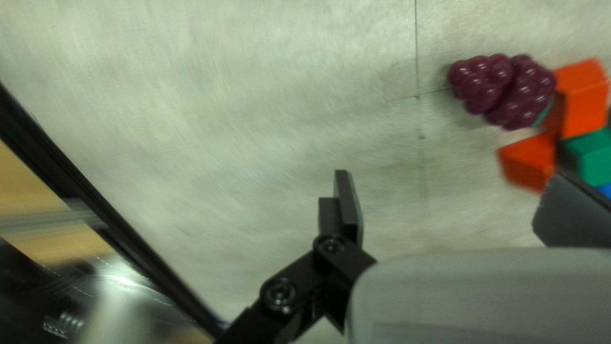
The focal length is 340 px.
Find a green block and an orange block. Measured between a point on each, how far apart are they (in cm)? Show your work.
Green block: at (586, 154), depth ~ 24.6 cm
Orange block: at (576, 118), depth ~ 23.2 cm
Offset across the image ~ 3.0 cm
Depth offset = 24.6 - 23.2 = 1.4 cm
Distance = sqrt(offset across the image**2 + depth offset**2) = sqrt(3.0**2 + 1.4**2) = 3.3 cm
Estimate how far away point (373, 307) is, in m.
0.071
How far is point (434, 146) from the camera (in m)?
0.287
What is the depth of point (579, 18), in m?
0.219
